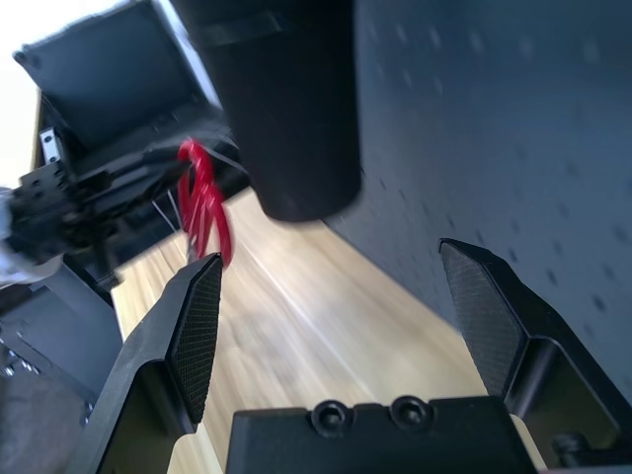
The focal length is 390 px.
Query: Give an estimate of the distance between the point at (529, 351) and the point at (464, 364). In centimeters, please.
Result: 28.2
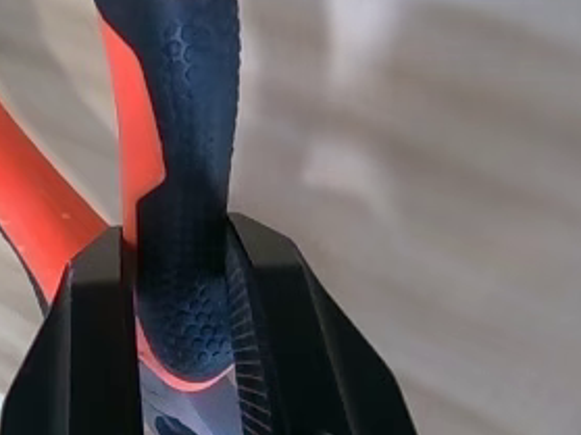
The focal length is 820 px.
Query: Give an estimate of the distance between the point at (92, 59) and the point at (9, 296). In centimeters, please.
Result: 7.2
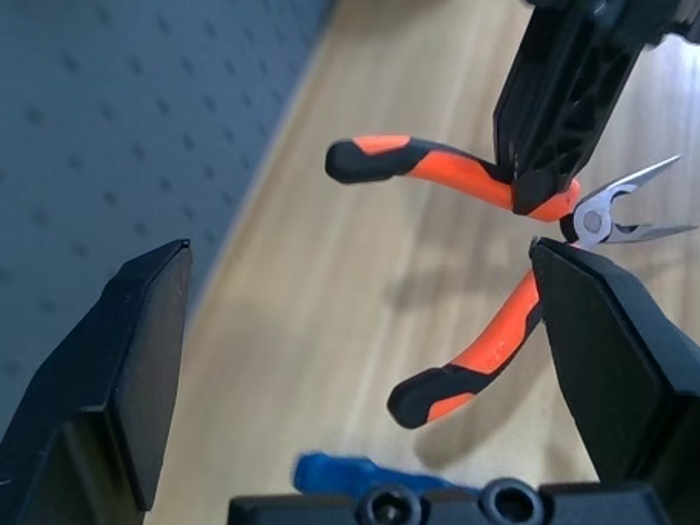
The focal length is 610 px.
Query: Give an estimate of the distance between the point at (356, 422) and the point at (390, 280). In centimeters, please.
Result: 7.3
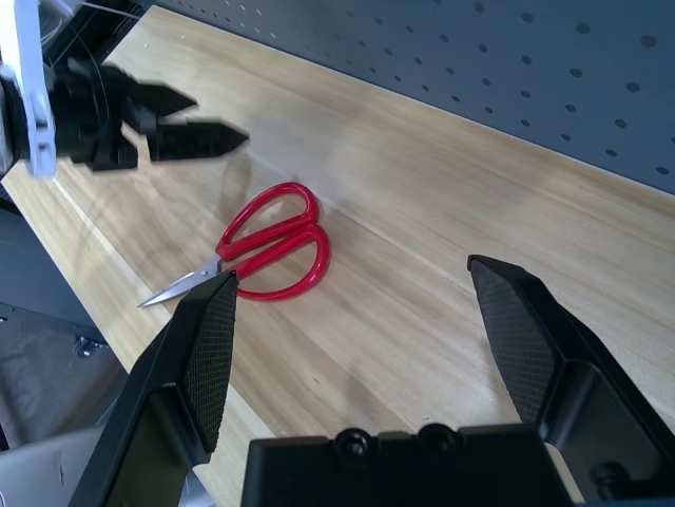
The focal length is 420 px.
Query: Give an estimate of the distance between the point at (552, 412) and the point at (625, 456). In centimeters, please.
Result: 1.6
